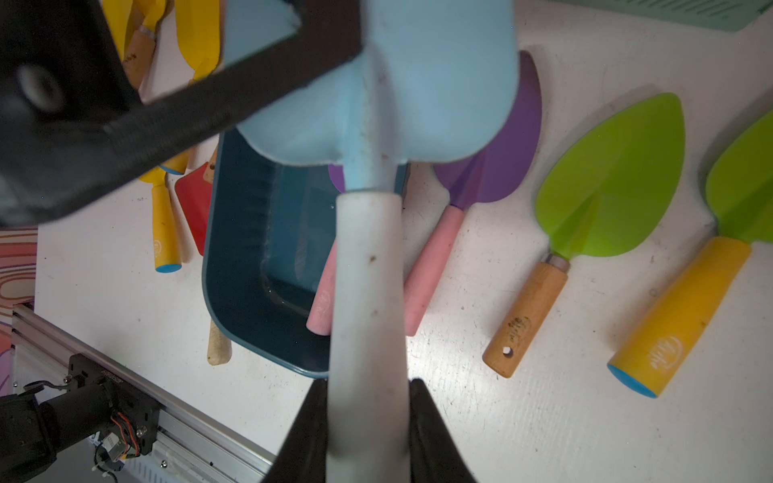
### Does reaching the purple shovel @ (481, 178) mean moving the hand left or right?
right

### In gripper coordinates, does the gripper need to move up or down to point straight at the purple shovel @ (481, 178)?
up

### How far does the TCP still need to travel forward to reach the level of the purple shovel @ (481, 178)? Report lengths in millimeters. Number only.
158

